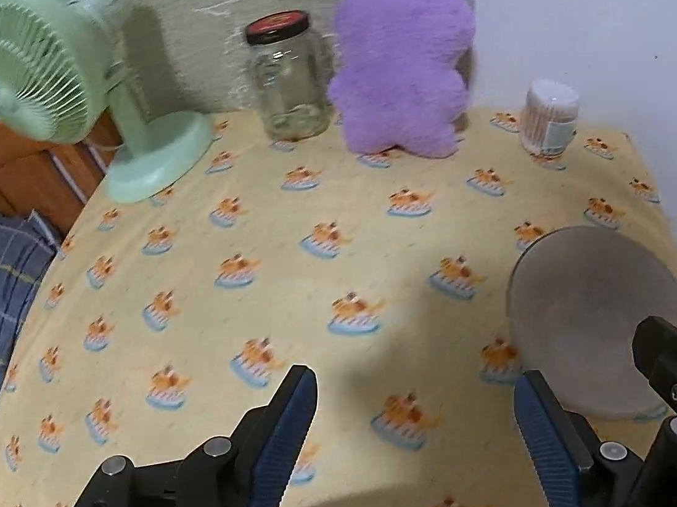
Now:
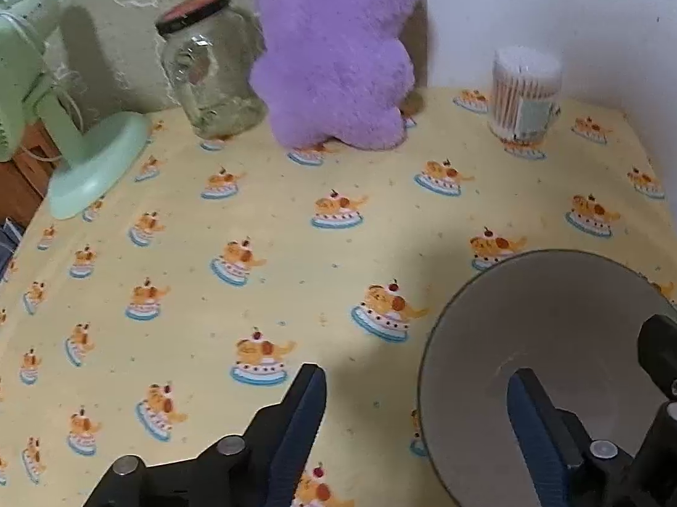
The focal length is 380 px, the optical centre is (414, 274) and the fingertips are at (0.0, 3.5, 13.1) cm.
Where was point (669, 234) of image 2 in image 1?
[665, 231]
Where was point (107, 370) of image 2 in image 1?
[196, 332]
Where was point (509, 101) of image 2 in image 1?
[539, 124]
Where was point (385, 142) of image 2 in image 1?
[442, 152]
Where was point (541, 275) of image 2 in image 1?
[576, 244]
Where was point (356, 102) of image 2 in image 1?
[423, 118]
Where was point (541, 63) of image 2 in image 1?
[566, 94]
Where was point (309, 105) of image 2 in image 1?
[384, 118]
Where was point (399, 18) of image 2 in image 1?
[459, 54]
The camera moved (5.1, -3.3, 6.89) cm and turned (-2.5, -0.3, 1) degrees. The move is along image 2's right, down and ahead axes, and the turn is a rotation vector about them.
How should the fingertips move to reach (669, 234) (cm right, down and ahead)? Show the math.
Same point in image 1: (665, 231)
Lens distortion: too large to triangulate
Estimated depth ≈ 25.1 cm
Right of the camera ≈ 20.2 cm
Down from the camera ≈ -3.2 cm
From the fingertips = (right, down, depth) - fingertips = (20.2, -3.2, 25.1) - (0.0, 3.5, 13.1) = (20.2, -6.7, 12.0) cm
Between the fingers? no
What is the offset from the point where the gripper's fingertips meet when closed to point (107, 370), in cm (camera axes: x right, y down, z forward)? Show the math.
Same point in image 1: (196, 332)
Lens distortion: too large to triangulate
Estimated depth ≈ 20.5 cm
Right of the camera ≈ -22.6 cm
Down from the camera ≈ 7.1 cm
From the fingertips = (right, down, depth) - fingertips = (-22.6, 7.1, 20.5) - (0.0, 3.5, 13.1) = (-22.6, 3.6, 7.4) cm
Between the fingers? no
